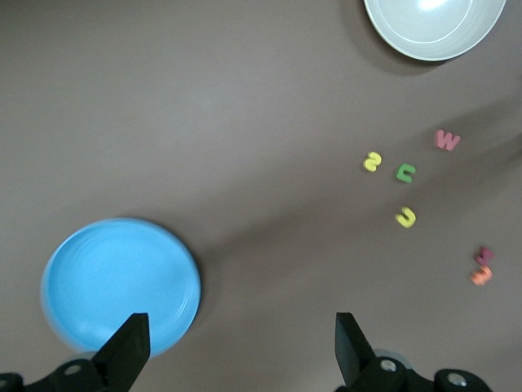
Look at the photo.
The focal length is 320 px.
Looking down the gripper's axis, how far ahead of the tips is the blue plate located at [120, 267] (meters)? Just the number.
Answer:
0.260
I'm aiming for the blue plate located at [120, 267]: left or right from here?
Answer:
left
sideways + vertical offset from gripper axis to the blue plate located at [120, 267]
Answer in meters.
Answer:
left by 0.185; down by 0.053
